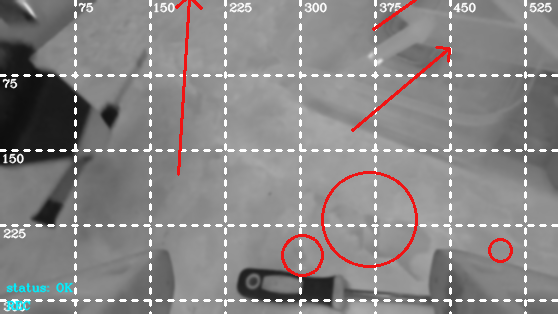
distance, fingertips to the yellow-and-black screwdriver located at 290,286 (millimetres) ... 118
